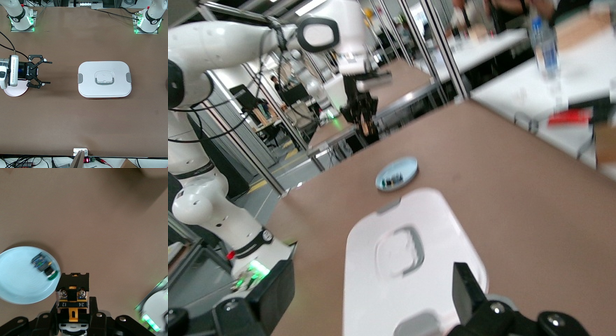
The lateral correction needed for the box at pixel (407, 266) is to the right.
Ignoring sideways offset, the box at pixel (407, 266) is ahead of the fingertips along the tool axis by 29.1 cm.
